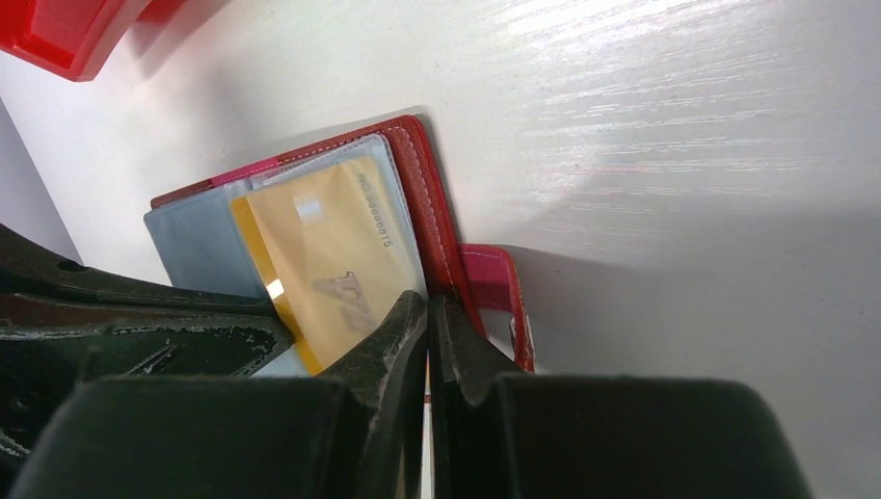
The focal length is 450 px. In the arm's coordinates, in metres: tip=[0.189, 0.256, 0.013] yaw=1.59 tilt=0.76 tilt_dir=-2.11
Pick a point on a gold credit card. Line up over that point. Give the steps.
Gold credit card: pixel (325, 236)
Spot straight below the gripper: (443, 293)
Error right in the picture ≈ -0.039 m
Error up in the picture ≈ 0.016 m
Picture right, in the arm's axes = (cos(yaw), sin(yaw)) = (cos(1.59), sin(1.59)) = (-0.019, 1.000)
Picture up, in the arm's axes = (-sin(yaw), cos(yaw)) = (-1.000, -0.019)
Move = error right × picture right + error up × picture up = -0.039 × (-0.019, 1.000) + 0.016 × (-1.000, -0.019) = (-0.015, -0.039) m
Target = tip + move = (0.189, 0.256) + (-0.015, -0.039) = (0.174, 0.217) m
Length of the move = √((-0.015)² + (-0.039)²) = 0.042 m
Already lined up (within 0.02 m)? 0.042 ≥ 0.02, so no
